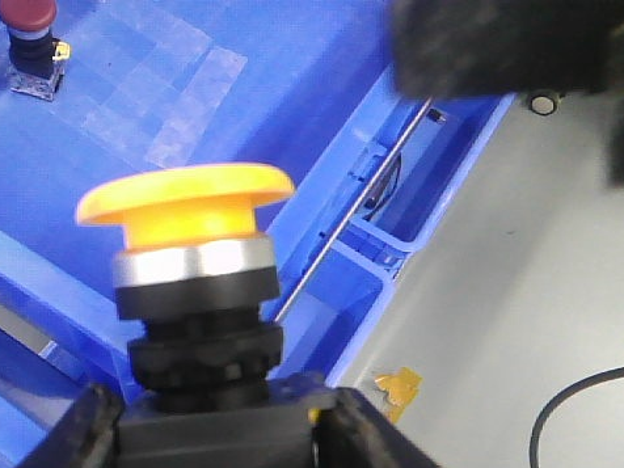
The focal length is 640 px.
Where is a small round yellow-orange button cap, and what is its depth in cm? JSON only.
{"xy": [194, 203], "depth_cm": 10.7}
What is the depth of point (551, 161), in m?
1.371
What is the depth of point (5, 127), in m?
0.474
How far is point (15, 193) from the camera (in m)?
0.454
